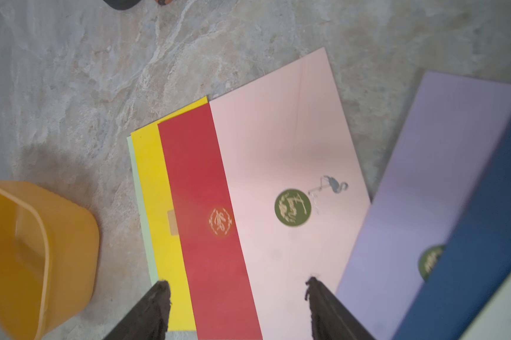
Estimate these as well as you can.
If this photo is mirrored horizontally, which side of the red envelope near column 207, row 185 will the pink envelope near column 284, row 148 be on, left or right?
left
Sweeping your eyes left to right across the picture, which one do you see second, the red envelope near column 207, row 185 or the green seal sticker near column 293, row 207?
the green seal sticker
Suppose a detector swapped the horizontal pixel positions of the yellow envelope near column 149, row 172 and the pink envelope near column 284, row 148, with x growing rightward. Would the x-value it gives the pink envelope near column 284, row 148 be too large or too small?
too small
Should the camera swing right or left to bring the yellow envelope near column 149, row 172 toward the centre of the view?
left
